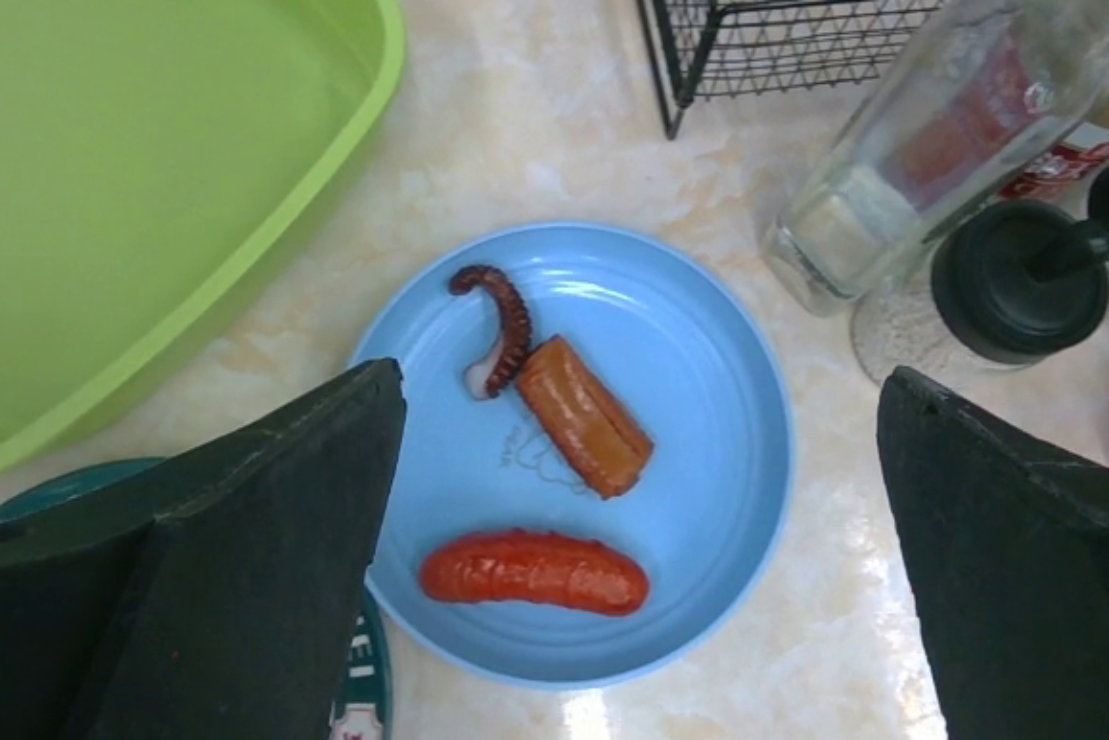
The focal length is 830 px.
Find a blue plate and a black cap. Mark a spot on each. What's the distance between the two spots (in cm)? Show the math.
Blue plate: pixel (661, 332), depth: about 39.7 cm
Black cap: pixel (1016, 275), depth: about 30.9 cm
Offset across the image: about 13.2 cm
Depth offset = 39.7 - 30.9 = 8.8 cm
Distance = sqrt(offset across the image^2 + depth offset^2) = sqrt(13.2^2 + 8.8^2) = 15.9 cm
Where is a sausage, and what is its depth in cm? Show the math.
Position in the image: (548, 568)
Edges: (427, 560), (648, 580)
Apparent size = sqrt((648 - 427)^2 + (580 - 560)^2) = 222 px
True size: about 9.1 cm
Distance from the camera = focal length * true size / apparent size = 830 * 9.1 / 222 = 34.0 cm
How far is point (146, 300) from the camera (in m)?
0.378
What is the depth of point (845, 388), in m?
0.405
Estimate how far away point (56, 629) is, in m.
0.061
